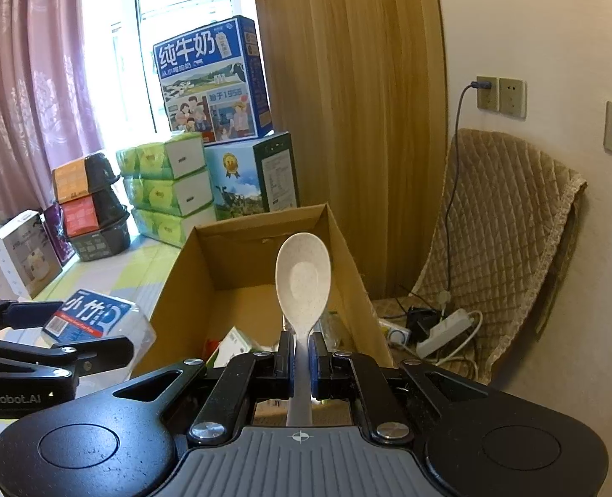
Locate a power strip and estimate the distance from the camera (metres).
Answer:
[443,329], 0.695 metres

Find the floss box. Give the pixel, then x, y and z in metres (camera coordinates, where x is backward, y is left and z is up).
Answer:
[90, 313], at (-0.172, 0.144, -0.042)

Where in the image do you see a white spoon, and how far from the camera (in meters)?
(303,279), 0.175 meters

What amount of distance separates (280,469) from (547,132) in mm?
708

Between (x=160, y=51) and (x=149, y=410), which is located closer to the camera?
(x=149, y=410)

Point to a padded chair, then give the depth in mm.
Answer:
(503, 234), 593 mm

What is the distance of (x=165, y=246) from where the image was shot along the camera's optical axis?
2.357 ft

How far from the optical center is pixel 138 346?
16.8cm

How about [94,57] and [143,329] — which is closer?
[143,329]

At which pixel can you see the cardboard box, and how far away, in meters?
(184, 276), 0.397 meters

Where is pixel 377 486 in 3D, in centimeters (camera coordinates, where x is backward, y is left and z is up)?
(-4.0, -1.2, -3.9)

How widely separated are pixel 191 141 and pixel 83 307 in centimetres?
49.8

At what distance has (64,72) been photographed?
1096mm

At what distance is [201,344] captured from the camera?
1.326 feet

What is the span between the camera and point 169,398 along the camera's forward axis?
6.4cm

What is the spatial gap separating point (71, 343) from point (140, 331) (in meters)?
0.053

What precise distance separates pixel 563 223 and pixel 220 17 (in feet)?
6.184

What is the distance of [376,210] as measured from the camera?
916mm

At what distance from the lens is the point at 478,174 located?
66.3 cm

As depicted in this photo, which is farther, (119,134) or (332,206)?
(119,134)

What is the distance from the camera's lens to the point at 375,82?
2.401 ft

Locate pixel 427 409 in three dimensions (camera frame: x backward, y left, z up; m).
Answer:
(-0.063, -0.029, -0.037)
